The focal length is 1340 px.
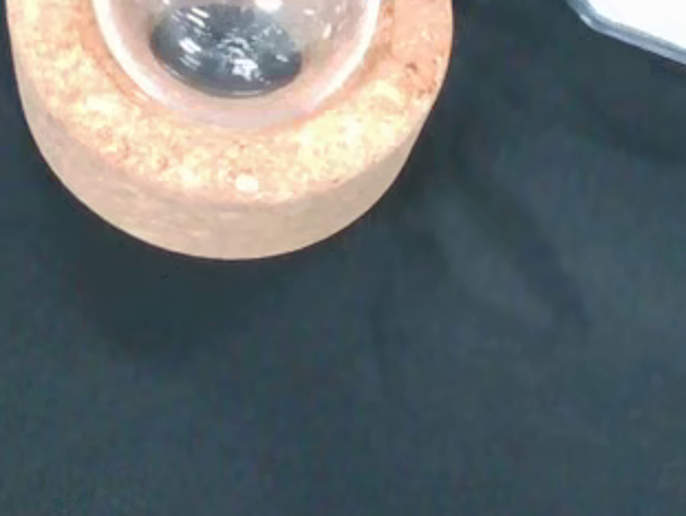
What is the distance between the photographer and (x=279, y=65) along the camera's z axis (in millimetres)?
232

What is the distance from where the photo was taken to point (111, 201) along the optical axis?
24.0 cm

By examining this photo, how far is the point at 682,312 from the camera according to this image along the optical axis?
0.264 meters

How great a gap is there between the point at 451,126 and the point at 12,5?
8.8cm

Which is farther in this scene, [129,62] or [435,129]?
[435,129]

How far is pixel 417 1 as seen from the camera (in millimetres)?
243

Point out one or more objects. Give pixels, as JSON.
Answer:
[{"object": "cork ring", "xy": [102, 131]}]

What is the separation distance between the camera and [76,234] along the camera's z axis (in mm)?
248

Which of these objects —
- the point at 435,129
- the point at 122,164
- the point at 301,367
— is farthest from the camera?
the point at 435,129

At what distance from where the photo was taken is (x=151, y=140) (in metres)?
0.226

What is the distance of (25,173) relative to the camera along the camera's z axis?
250 mm

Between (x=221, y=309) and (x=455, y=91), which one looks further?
(x=455, y=91)

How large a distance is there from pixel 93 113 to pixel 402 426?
7.8cm

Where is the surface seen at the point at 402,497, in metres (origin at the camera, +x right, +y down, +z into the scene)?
(0.011, 0.043, 0.241)

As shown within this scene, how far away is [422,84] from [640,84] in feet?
0.211

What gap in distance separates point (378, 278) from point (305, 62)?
0.045 metres

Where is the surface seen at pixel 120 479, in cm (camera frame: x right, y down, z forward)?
(-3.8, 3.8, 23.3)

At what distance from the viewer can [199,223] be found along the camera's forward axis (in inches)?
9.25
